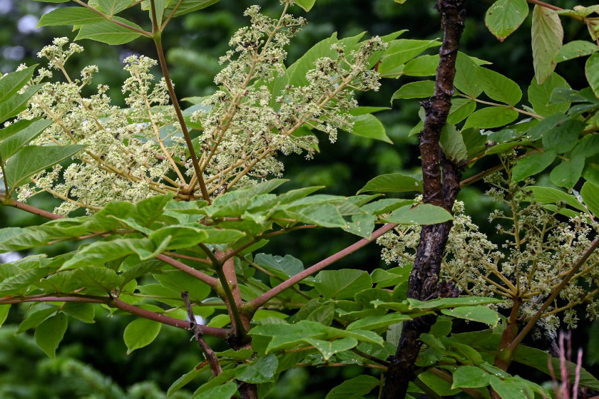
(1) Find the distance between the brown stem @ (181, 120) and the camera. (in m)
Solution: Approximately 1.035 meters.
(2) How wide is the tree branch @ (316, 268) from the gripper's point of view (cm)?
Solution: Approximately 0.7 centimeters.
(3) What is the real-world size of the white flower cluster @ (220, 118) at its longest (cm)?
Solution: Estimated 36.6 centimeters.
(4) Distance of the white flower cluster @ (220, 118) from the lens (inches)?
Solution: I'd estimate 44.1 inches.
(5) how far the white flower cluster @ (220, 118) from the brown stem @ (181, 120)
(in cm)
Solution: Best guess: 9.3 centimeters.
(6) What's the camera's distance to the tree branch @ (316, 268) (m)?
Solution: Estimated at 1.087 meters.
